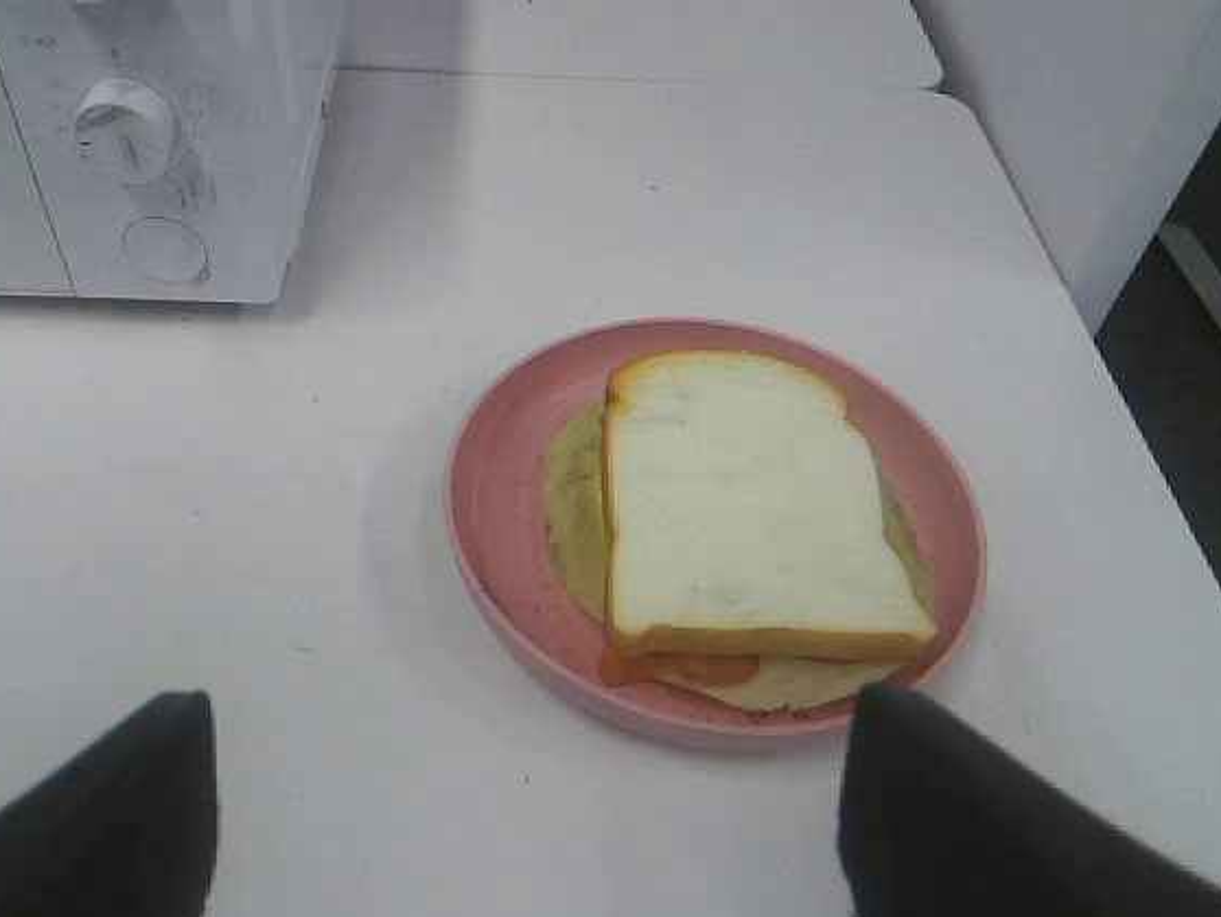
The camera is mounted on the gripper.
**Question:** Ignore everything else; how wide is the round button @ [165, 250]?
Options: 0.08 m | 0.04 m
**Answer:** 0.04 m

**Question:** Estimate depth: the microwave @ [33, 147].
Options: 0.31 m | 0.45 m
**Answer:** 0.45 m

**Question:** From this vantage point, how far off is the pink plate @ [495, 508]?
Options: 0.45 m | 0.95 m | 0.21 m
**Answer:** 0.45 m

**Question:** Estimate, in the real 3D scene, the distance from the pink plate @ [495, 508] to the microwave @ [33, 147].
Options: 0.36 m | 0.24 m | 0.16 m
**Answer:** 0.24 m

